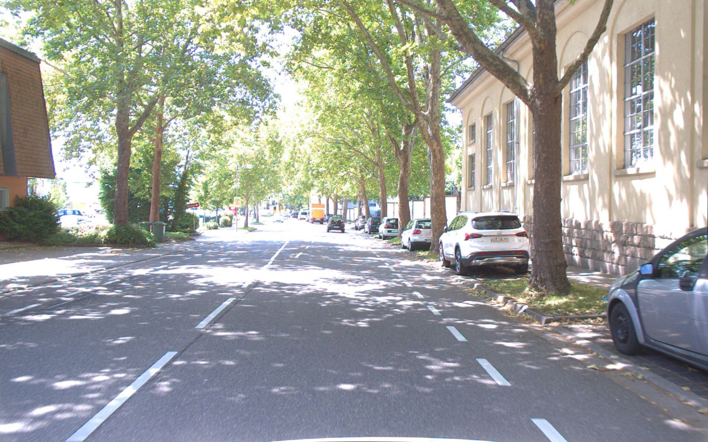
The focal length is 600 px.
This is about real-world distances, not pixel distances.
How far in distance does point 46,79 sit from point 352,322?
26203 mm

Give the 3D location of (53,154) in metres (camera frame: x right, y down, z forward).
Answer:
(-14.51, -2.86, 28.22)

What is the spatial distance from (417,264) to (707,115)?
1004 cm

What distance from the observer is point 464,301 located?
11.1m

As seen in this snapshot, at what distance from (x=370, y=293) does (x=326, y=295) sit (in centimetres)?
109

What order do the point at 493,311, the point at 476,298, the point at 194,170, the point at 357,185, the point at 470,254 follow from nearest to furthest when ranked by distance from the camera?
the point at 493,311, the point at 476,298, the point at 470,254, the point at 194,170, the point at 357,185

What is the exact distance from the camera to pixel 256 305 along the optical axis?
10.1 meters

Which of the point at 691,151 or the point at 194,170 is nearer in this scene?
the point at 691,151

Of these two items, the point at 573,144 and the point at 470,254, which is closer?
the point at 470,254

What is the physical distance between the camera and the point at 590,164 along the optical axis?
16.6 m

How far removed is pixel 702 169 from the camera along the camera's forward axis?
11531 millimetres

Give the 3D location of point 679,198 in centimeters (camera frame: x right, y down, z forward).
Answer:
(657, -37, 1225)

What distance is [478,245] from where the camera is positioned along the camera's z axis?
51.5 ft

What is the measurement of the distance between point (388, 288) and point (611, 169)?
22.7ft

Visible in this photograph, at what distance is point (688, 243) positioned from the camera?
5.90 meters

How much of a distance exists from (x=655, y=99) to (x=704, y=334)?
362 inches

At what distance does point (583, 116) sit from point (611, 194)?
10.5 feet

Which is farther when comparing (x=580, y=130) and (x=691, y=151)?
(x=580, y=130)

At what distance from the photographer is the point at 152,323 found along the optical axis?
27.3 ft

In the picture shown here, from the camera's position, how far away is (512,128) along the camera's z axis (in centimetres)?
2474

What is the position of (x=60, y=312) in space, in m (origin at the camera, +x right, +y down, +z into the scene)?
(-4.75, 1.45, 9.45)

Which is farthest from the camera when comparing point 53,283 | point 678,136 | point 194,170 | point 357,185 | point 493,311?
point 357,185

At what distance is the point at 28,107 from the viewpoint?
1041 inches
